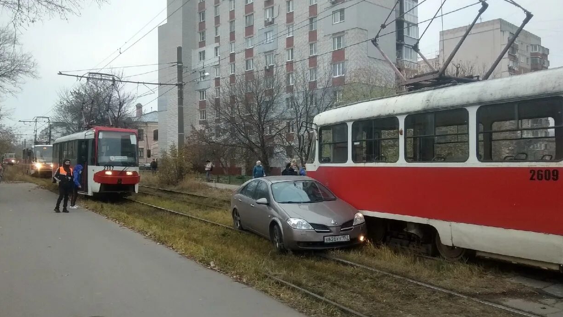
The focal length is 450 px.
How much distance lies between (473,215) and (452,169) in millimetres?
762

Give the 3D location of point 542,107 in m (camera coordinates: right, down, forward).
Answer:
(3.39, -0.66, 5.93)

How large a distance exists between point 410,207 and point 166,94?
5314 centimetres

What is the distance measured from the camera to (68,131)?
50.6 m

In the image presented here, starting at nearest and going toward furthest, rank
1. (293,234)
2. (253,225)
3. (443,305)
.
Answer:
(443,305), (293,234), (253,225)

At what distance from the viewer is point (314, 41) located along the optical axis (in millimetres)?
36845

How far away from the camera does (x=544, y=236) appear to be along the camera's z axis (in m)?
5.72

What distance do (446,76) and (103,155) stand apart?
12996 millimetres

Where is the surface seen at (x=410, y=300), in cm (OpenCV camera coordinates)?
(158, 174, 557)

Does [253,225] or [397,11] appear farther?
[397,11]

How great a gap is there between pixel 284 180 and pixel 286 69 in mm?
26743

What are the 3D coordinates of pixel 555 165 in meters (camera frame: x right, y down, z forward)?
(3.41, 0.09, 5.66)

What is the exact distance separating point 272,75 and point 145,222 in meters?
17.8

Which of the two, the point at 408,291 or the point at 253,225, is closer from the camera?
the point at 408,291

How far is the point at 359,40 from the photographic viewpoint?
3402 centimetres

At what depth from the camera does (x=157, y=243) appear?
915cm

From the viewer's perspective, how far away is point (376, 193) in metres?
8.42

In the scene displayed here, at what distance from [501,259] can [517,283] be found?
354mm

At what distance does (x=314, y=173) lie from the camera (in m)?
10.3

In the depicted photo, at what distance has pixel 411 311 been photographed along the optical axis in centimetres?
520

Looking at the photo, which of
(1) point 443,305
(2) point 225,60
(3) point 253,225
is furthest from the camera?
(2) point 225,60

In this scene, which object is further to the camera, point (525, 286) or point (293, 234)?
point (293, 234)

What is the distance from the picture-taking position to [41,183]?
31808mm
